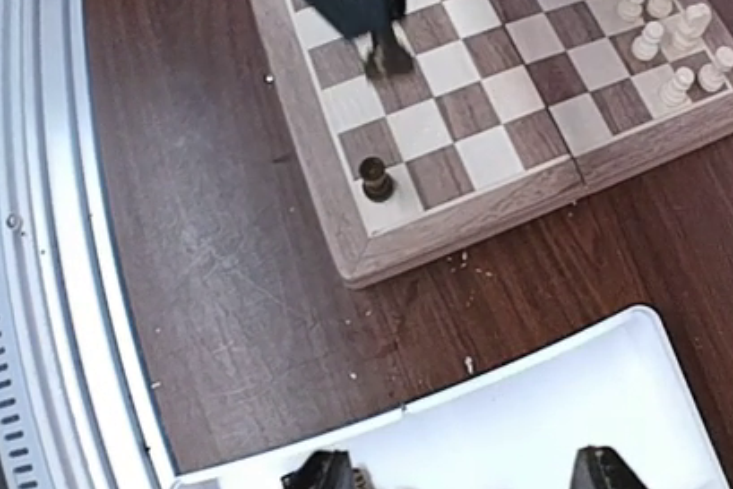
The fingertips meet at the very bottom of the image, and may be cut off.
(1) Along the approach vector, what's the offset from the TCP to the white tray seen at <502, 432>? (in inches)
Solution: Still 6.2 in.
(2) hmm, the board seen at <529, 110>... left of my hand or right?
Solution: The answer is right.
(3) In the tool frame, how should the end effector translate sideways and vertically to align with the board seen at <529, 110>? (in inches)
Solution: To center the board seen at <529, 110> on the tool axis, the gripper moves 1.6 in right and 1.1 in down.
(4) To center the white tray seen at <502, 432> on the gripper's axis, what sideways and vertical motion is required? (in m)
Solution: The in-plane displacement from the gripper axis to the white tray seen at <502, 432> amounts to 0.024 m right and 0.171 m down.
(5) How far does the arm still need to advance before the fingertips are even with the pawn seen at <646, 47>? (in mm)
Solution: Still 292 mm.
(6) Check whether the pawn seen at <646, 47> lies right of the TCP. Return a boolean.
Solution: true
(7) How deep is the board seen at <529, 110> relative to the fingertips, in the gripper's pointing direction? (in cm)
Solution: About 26.8 cm along the axis.
